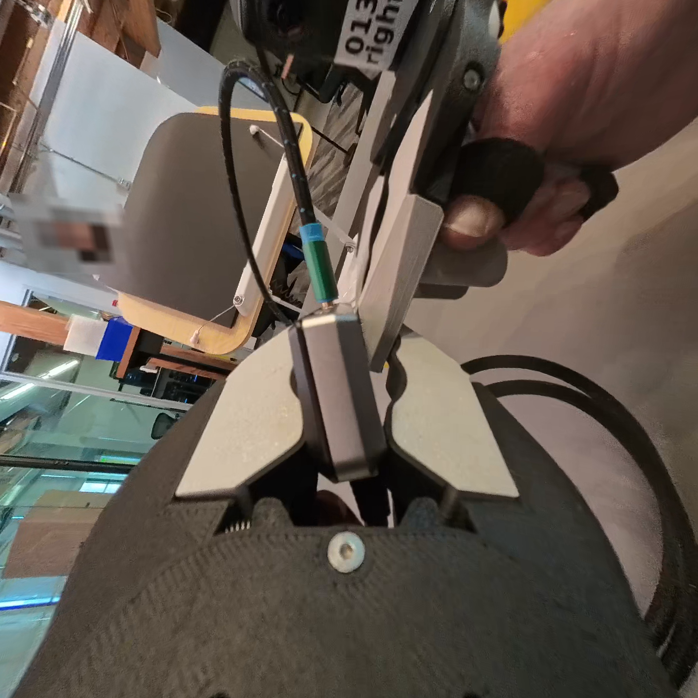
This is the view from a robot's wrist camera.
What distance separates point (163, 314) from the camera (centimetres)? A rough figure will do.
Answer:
41 centimetres
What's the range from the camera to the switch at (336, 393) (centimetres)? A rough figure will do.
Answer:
7 centimetres
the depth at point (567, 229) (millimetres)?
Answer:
142 millimetres
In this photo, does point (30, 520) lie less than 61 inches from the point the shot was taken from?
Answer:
no
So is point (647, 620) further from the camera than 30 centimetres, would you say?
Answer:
no
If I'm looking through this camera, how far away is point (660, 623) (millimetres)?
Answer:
132 millimetres
